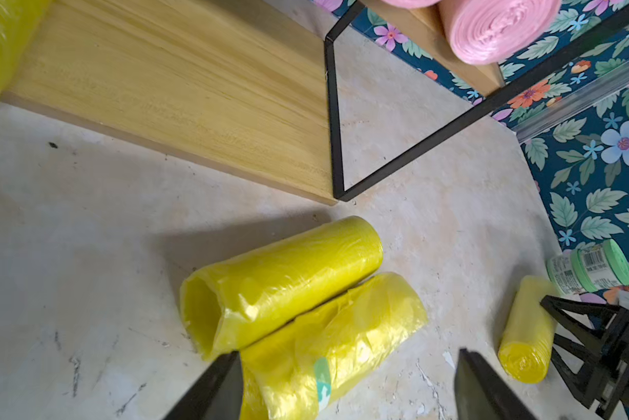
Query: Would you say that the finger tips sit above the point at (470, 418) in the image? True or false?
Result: true
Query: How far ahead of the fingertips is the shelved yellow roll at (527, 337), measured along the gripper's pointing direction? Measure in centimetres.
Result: around 20.8 centimetres
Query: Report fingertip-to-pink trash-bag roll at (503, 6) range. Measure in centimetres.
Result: around 15.1 centimetres
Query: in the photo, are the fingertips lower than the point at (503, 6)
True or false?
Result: true
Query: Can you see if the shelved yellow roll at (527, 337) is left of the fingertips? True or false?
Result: false
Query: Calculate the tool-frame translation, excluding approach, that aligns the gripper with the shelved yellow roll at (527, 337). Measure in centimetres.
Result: 19.6 centimetres to the right, then 24.4 centimetres down
